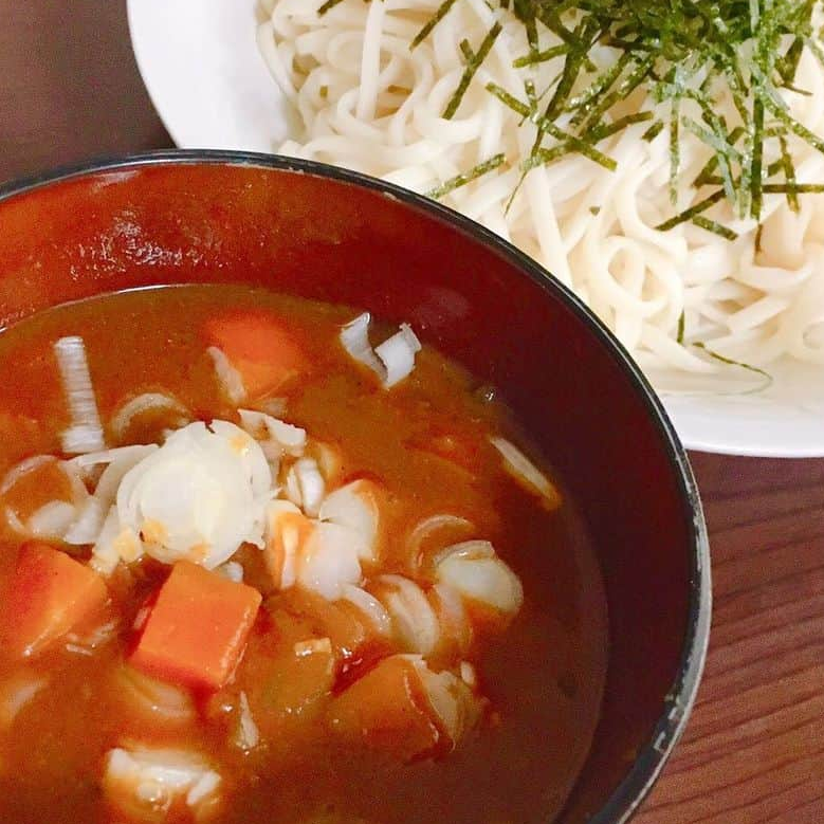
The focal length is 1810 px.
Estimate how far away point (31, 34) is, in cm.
40.0
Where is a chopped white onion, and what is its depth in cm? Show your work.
Location: (198, 495)
Edges: (97, 550), (263, 457)
Apparent size = √((263 - 97)² + (550 - 457)²) = 190 px
Actual size ≈ 2.8 cm
Depth = focal length × actual size / apparent size = 1810 × 2.8 / 190 = 26.7 cm
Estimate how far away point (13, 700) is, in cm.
25.3
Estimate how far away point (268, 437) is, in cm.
28.7
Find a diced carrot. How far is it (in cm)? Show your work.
Location: (197, 628)
Edges: (158, 677), (232, 582)
Apparent size = √((232 - 158)² + (677 - 582)²) = 120 px
Actual size ≈ 1.7 cm
Depth = focal length × actual size / apparent size = 1810 × 1.7 / 120 = 25.6 cm
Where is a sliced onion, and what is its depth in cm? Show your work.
Location: (159, 782)
Edges: (103, 779), (220, 787)
Apparent size = √((220 - 103)² + (787 - 779)²) = 117 px
Actual size ≈ 1.6 cm
Depth = focal length × actual size / apparent size = 1810 × 1.6 / 117 = 24.8 cm
